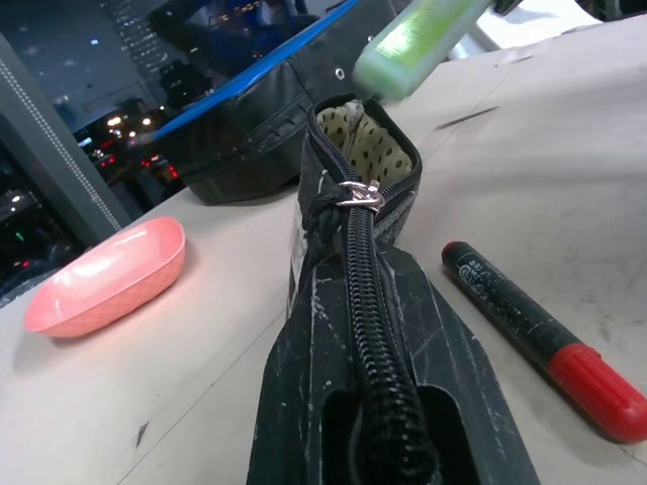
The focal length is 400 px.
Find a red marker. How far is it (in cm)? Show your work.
Location: (536, 327)
Opposite edges: (529, 360), (562, 325)
Apparent size = sqrt((562 - 529)**2 + (360 - 325)**2) = 48 px
Real size ~ 1.9 cm
Depth = focal length * real size / apparent size = 400 * 1.9 / 48 = 15.8 cm
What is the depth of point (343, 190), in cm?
9.5
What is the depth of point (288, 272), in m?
0.305
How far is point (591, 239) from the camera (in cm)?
20.8
